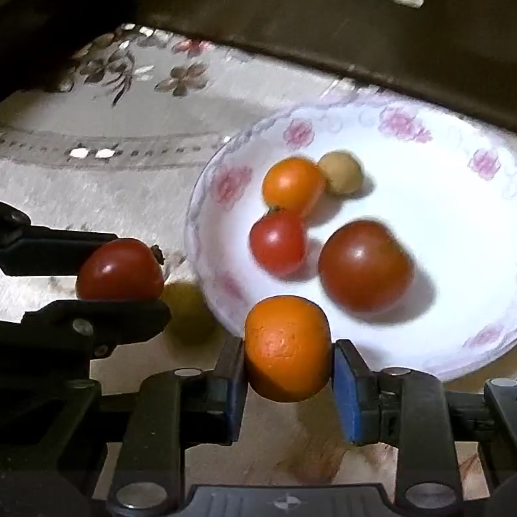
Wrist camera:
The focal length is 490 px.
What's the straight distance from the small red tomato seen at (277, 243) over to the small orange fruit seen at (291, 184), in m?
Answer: about 0.035 m
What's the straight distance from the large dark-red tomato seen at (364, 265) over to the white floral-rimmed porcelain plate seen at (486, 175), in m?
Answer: about 0.109 m
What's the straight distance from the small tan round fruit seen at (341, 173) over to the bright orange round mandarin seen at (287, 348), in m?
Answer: about 0.142 m
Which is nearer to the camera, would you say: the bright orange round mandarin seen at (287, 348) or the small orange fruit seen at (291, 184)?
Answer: the bright orange round mandarin
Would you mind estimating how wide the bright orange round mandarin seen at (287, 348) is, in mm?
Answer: about 23 mm
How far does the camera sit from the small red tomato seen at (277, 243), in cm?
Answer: about 22.1 cm
